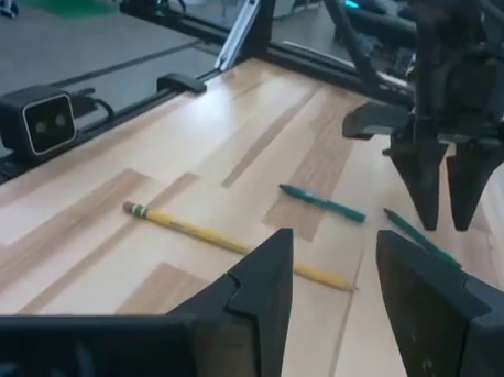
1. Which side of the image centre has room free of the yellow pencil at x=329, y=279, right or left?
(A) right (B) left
(B)
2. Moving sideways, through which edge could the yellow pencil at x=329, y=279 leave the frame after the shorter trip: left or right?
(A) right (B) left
(A)
